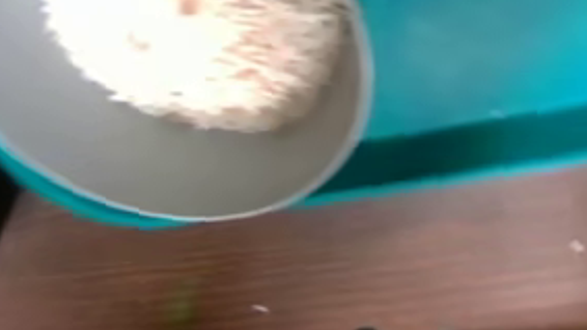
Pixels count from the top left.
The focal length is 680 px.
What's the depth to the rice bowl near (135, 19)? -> 8.5 inches
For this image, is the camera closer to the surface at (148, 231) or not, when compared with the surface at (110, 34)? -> Nope
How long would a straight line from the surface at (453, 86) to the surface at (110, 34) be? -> 4.5 inches
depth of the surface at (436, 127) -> 9.6 inches
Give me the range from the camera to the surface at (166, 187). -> 9.1 inches
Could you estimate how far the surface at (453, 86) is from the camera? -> 9.0 inches
